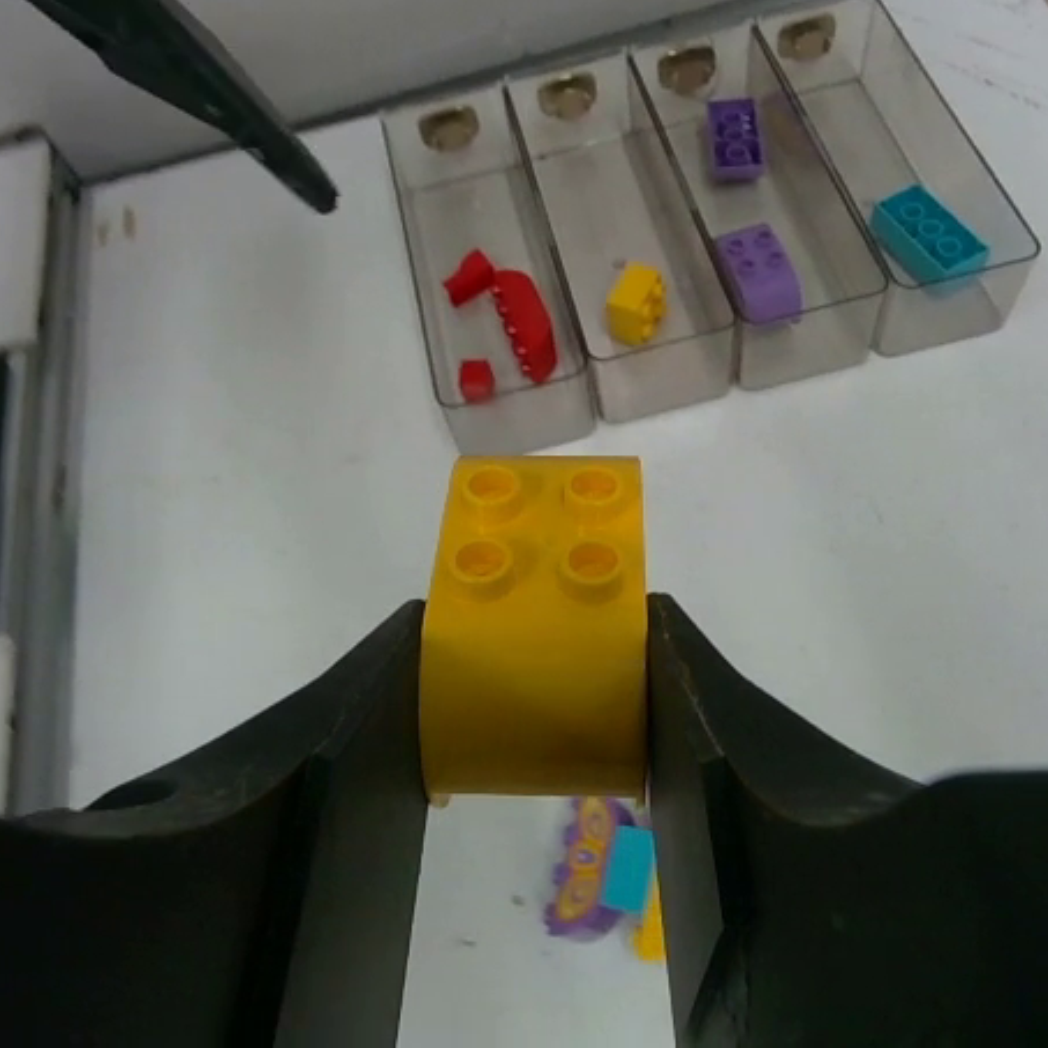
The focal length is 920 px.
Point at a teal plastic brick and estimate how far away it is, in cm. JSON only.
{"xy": [632, 852], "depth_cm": 36.6}
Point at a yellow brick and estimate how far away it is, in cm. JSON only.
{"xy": [535, 609], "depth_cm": 12.9}
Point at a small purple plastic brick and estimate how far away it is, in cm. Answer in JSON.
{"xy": [736, 146], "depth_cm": 56.2}
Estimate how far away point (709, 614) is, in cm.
44.8
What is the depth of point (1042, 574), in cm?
43.8
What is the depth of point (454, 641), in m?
0.126
